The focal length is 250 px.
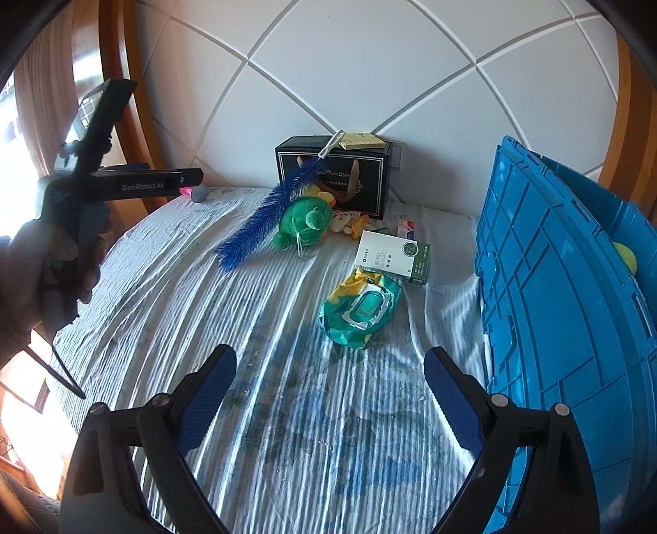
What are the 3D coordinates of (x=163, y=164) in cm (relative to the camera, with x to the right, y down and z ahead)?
(-64.8, -44.9, 76.8)

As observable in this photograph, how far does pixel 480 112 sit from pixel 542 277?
0.51m

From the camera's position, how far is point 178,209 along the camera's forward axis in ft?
2.48

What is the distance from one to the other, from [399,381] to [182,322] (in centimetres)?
41.5

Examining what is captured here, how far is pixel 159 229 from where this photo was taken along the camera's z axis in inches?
26.88

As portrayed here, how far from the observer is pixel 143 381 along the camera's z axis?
1.146ft

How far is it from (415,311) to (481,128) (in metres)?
0.50

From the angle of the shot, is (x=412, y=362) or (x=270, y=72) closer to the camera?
(x=412, y=362)

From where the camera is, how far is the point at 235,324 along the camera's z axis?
437 mm

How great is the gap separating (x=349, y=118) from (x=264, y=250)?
1.356ft

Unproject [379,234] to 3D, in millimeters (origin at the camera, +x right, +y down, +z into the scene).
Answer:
(103, -87, 494)

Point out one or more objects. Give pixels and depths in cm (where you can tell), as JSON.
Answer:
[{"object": "blue crate", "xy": [554, 308]}, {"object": "yellow-green ball", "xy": [626, 257]}, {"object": "blue bottle brush", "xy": [267, 218], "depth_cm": 53.5}, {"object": "green plush toy", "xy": [306, 222], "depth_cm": 49.5}, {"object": "white-and-green box", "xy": [390, 257], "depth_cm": 47.5}, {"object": "red-and-white carton", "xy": [407, 228], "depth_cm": 57.2}]

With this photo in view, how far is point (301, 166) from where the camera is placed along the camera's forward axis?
1.715 feet

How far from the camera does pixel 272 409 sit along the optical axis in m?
0.33

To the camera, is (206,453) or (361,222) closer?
(206,453)

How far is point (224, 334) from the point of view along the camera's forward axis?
1.392 ft

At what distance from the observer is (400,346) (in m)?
0.39

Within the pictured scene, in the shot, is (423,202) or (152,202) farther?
(152,202)
